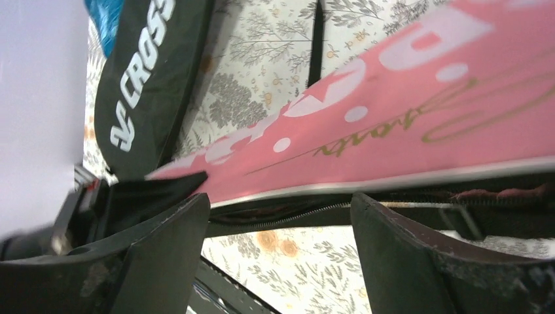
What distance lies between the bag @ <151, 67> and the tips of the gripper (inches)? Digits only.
15.8
